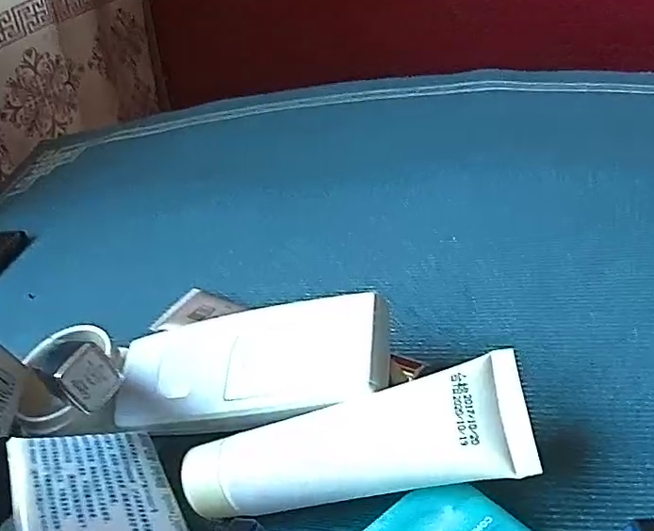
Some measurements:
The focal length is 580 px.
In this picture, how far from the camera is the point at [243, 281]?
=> approx. 27cm
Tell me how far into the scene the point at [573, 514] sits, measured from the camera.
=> approx. 14cm
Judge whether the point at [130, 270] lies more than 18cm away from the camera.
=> yes
